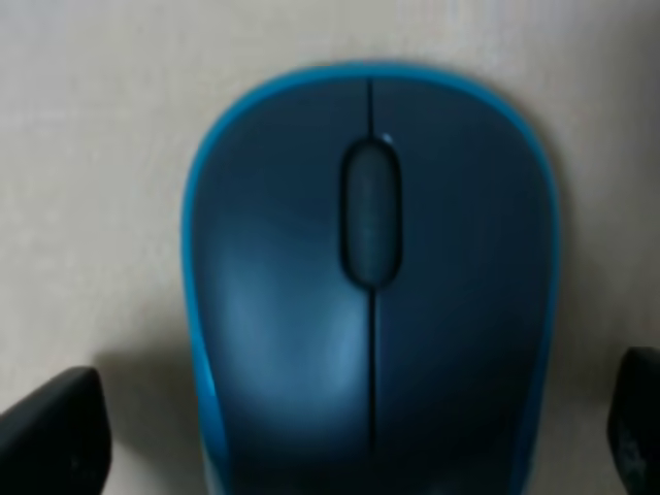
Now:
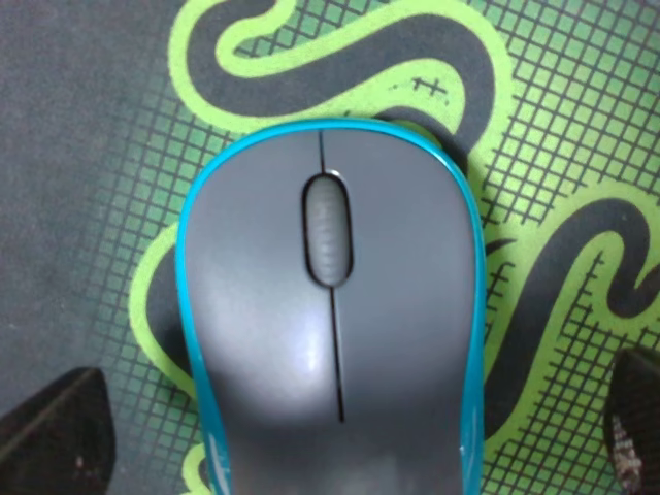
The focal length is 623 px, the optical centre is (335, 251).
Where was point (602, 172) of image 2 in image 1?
out of view
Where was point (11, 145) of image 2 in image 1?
out of view
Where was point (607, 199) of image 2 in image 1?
out of view
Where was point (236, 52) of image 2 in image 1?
out of view
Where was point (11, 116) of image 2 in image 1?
out of view
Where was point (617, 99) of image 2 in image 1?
out of view
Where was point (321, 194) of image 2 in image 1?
moved
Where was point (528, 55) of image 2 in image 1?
out of view
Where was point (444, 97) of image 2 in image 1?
out of view
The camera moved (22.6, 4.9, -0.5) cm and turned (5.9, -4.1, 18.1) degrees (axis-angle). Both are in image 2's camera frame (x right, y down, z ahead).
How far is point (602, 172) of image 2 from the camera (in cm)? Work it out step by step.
In image 1: out of view, so can't triangulate
Depth ~ 13.0 cm
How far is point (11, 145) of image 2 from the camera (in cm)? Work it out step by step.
In image 1: out of view, so can't triangulate
Depth ~ 12.7 cm
